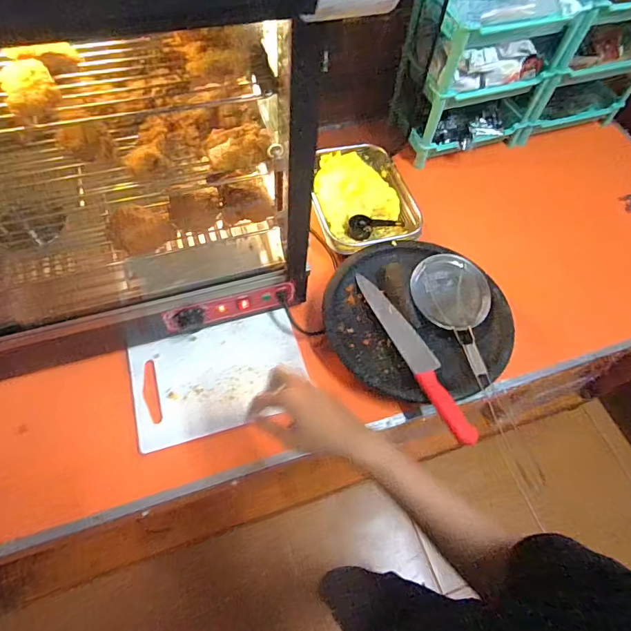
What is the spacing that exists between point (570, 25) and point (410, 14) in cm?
32.9

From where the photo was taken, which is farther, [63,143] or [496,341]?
[496,341]

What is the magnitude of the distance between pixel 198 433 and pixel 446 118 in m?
0.930

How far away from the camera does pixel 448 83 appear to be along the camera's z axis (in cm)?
90.3

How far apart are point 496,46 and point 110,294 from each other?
902 millimetres

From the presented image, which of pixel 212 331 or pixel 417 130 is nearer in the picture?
pixel 212 331

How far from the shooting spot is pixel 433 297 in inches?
32.17

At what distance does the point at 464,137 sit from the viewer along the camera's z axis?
107.2 centimetres

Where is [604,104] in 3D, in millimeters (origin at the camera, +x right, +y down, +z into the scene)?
(777, -567, 1148)

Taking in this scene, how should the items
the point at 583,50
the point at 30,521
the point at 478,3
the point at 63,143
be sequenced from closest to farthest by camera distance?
the point at 63,143 < the point at 30,521 < the point at 478,3 < the point at 583,50

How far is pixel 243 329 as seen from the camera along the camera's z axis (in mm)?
809

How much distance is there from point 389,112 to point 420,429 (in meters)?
0.778

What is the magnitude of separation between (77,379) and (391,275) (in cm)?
60.7

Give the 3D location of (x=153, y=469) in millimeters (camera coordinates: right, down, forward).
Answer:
(-289, 274, 762)

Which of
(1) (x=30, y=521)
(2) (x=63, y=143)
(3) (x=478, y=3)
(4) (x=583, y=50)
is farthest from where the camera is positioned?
(4) (x=583, y=50)

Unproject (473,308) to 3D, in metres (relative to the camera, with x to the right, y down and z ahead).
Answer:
(0.299, -0.012, 0.806)

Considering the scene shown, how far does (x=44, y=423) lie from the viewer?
72.6 centimetres

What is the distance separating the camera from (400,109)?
1049mm

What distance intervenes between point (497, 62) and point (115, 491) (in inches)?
44.43

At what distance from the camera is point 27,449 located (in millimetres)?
708

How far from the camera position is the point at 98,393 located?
76.8 centimetres

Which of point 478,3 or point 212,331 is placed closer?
point 212,331

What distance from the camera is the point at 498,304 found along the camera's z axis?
804 millimetres
